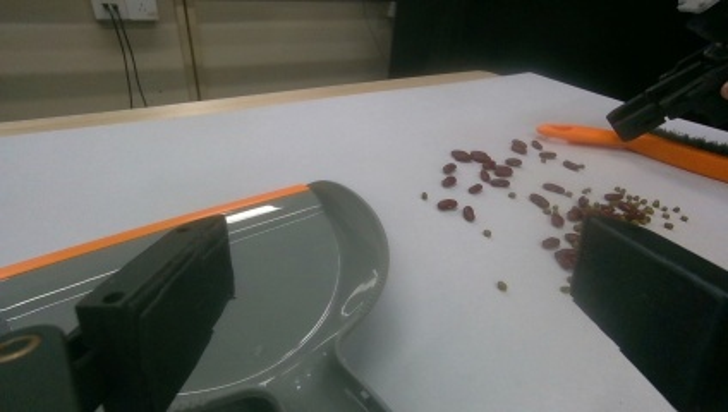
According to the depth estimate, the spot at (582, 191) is 0.314 metres from the camera.
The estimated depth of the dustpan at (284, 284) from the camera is 0.198 metres.
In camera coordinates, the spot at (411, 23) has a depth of 1.505 metres.
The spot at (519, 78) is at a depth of 0.633 metres.
